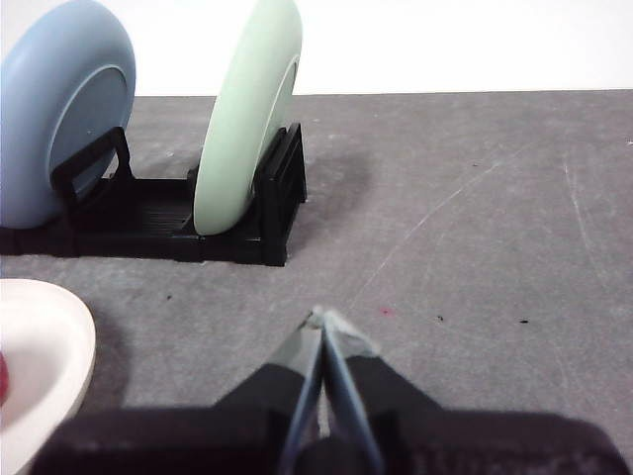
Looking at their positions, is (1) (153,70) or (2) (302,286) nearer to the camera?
(2) (302,286)

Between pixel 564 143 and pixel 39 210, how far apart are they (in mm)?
532

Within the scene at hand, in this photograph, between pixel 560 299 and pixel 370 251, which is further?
pixel 370 251

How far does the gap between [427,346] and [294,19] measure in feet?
0.767

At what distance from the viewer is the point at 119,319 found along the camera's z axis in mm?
312

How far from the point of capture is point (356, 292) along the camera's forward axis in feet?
1.059

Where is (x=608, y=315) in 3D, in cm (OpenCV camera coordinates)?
(18.4, 5.1, 29.0)

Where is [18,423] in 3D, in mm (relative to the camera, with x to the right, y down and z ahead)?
(-169, 103, 245)

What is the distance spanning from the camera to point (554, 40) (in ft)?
2.136

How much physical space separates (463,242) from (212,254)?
205 millimetres

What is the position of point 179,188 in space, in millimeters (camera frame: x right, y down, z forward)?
(-145, -48, 449)

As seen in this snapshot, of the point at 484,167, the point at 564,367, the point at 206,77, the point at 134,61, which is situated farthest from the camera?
the point at 206,77

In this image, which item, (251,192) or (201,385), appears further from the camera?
(251,192)

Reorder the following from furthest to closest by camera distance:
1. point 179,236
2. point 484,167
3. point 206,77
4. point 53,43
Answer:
point 206,77 > point 484,167 > point 179,236 > point 53,43

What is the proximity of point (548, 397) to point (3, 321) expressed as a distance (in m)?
0.344

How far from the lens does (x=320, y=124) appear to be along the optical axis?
0.621 meters

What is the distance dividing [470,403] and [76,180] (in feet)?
1.123

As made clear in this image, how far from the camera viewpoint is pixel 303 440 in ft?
0.307

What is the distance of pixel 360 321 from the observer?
11.75 inches

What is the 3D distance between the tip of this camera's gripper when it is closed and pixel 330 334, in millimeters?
23

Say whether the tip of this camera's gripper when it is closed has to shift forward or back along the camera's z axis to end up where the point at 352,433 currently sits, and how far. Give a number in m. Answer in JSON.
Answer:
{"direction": "back", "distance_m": 0.048}

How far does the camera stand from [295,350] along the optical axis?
0.101m

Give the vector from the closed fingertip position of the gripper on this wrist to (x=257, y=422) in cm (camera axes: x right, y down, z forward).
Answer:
(-0.8, -0.3, -7.8)

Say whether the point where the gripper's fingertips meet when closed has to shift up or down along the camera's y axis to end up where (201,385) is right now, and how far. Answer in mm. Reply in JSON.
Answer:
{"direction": "down", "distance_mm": 61}

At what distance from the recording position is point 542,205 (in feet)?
1.334

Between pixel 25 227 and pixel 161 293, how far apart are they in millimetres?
132

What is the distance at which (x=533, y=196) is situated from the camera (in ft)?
1.383
